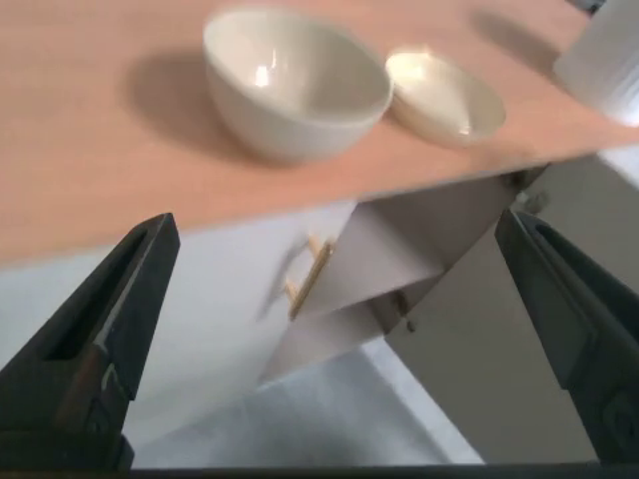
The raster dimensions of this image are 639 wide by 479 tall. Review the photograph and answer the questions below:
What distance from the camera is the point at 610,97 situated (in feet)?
1.981

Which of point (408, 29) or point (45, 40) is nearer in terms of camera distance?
point (45, 40)

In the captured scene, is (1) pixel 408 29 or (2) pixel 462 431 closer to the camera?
(1) pixel 408 29

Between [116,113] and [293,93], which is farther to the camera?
[293,93]

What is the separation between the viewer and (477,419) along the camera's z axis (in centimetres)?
88.7

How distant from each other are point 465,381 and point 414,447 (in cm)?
26.6

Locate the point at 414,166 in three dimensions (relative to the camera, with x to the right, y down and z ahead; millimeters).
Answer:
(79, -61, 366)

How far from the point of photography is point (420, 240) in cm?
86.2

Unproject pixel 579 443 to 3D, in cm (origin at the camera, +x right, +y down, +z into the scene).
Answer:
(43.7, 34.4, 73.3)

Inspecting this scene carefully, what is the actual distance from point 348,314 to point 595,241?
542 mm

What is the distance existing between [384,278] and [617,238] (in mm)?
346

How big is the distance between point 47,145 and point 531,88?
59.7 cm

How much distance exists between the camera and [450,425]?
3.581 feet

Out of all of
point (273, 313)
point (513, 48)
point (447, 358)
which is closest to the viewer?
point (273, 313)

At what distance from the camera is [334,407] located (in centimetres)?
101.7

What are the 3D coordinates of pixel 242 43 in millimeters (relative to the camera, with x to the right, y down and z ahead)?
(-59, -150, 332)

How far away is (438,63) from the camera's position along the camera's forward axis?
1.635 feet

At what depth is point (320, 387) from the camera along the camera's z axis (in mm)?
1034

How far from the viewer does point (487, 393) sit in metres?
0.844

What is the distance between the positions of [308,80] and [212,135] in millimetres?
112

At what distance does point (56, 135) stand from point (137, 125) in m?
0.049

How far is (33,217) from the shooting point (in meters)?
0.210

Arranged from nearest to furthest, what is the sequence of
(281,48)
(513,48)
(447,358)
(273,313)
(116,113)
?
(116,113) < (281,48) < (273,313) < (513,48) < (447,358)
